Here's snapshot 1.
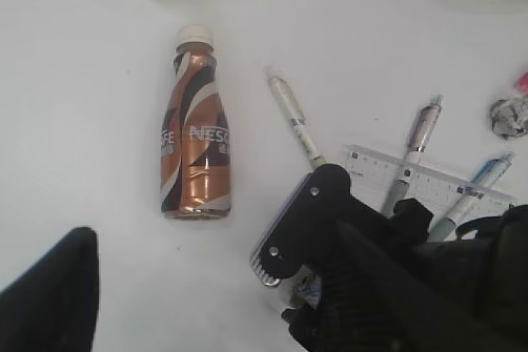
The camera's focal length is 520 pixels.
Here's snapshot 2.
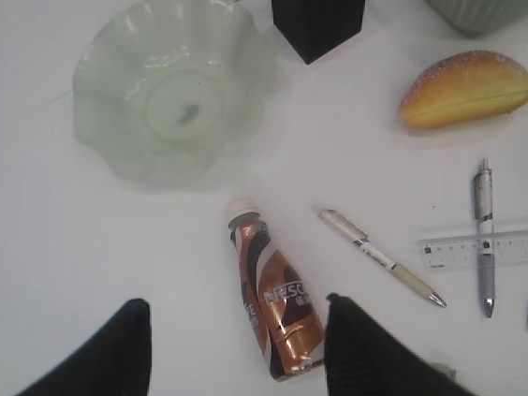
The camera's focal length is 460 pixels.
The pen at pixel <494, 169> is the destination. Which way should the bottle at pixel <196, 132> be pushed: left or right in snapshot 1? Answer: right
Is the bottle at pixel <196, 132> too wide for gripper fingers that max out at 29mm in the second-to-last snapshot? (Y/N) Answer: Y
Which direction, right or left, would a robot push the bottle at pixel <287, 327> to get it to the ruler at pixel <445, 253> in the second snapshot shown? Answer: right
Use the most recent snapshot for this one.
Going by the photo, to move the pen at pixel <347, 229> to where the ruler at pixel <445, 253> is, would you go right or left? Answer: right
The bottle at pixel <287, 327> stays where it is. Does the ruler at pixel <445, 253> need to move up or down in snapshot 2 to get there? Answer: down
